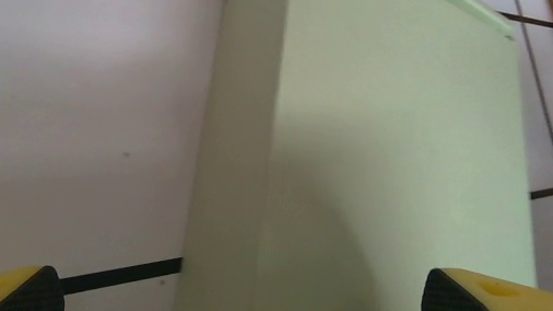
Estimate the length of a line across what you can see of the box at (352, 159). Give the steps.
Real size ≈ 11.1 cm
Edges: (201, 135), (528, 188)
Size in pixels = √((528 - 201)² + (188 - 135)²) = 331 px
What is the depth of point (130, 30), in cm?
12.9
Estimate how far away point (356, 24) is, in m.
0.12
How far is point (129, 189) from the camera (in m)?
0.12
